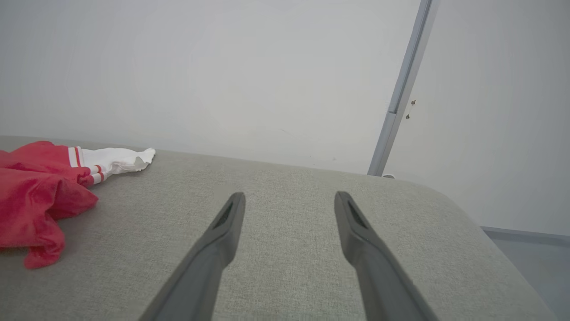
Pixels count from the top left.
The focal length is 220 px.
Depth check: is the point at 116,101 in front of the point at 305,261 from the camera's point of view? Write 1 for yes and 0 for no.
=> 0
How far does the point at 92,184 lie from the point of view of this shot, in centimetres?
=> Close to 30.9 centimetres.
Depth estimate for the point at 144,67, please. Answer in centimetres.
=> Maybe 51.9 centimetres.
